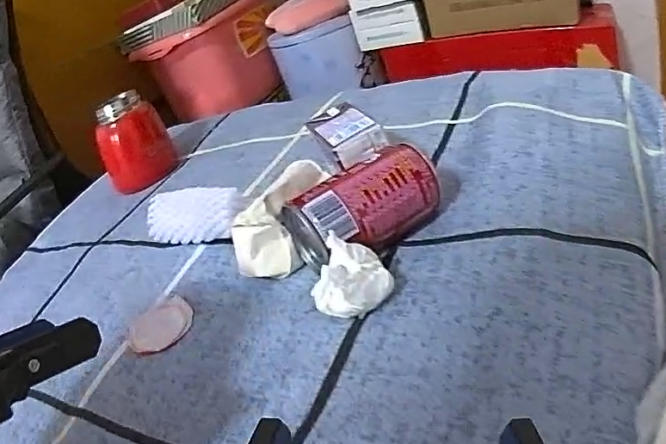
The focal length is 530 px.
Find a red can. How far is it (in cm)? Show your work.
Location: (383, 198)
Edge pixels: (344, 170), (385, 246)
Span in pixels = sqrt((385 - 344)**2 + (246 - 170)**2) = 86 px
True span ~ 5.0 cm
Distance = focal length * true span / span in pixels = 530 * 5.0 / 86 = 30.8 cm
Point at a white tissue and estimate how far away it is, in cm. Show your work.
Location: (354, 284)
Edge pixels: (320, 271), (391, 291)
Span in pixels = sqrt((391 - 320)**2 + (291 - 271)**2) = 74 px
True span ~ 3.7 cm
Distance = focal length * true span / span in pixels = 530 * 3.7 / 74 = 26.5 cm
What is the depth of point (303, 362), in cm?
26.3
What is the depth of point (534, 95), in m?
0.41
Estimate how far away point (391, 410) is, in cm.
22.6
